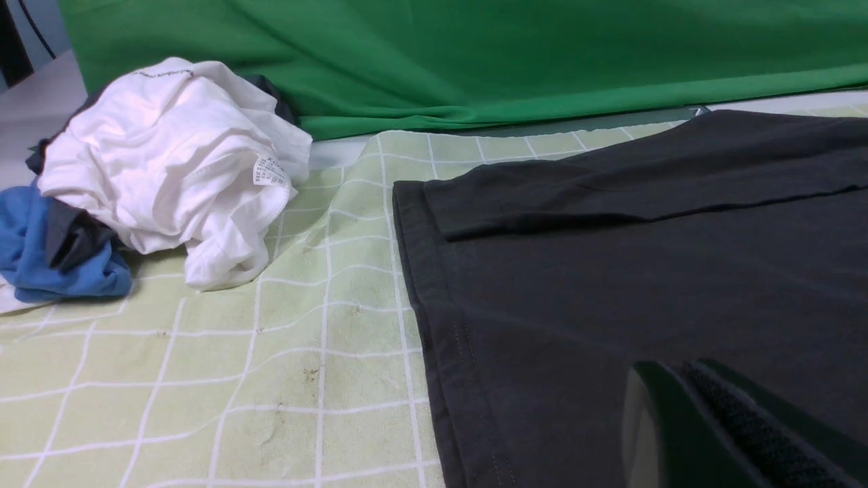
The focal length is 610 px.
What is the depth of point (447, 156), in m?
0.557
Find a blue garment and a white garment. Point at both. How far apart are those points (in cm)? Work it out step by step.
Blue garment: at (100, 278), depth ≈ 39.8 cm
White garment: at (179, 158), depth ≈ 43.3 cm
Difference in the image plane ≈ 9.1 cm
Depth difference = 43.3 - 39.8 = 3.5 cm
Total distance = √(difference in the image plane² + depth difference²) = √(9.1² + 3.5²) = 9.7 cm
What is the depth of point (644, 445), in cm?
10.0
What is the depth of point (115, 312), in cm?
40.1
